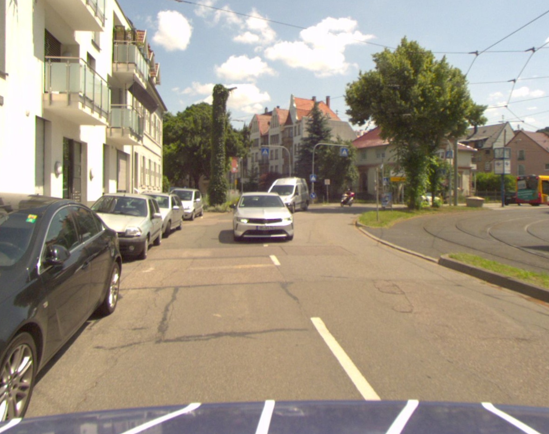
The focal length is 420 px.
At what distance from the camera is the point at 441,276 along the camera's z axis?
8.67 metres

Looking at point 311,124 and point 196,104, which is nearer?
point 311,124

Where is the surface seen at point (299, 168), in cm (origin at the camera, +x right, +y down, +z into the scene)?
(416, -837, 7164)

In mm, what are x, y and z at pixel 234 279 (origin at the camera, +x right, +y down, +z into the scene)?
(-746, 1131, 7935)

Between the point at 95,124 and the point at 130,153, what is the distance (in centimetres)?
887

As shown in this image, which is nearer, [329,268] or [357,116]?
[329,268]

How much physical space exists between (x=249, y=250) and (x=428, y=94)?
20.5 m

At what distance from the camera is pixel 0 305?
2.84 metres

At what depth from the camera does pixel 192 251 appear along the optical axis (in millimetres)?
11526

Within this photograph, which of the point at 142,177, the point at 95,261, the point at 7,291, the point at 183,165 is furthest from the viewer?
the point at 183,165

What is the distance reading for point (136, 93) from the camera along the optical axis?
19.8m

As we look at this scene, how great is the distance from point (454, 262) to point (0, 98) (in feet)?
35.0

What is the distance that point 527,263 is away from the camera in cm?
1023

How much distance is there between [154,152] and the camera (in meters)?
30.7

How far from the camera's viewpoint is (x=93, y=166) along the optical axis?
52.5 feet

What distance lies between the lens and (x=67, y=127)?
1329 cm

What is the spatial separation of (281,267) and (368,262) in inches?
90.0

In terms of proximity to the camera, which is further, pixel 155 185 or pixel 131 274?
pixel 155 185

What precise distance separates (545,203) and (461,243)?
1409 inches

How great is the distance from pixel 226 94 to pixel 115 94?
31.2 ft

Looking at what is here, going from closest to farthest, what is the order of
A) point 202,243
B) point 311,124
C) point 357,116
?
point 202,243 < point 357,116 < point 311,124

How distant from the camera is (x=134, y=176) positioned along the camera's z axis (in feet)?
73.7

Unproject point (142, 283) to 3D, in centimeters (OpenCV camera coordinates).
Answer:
(-238, 118, 772)
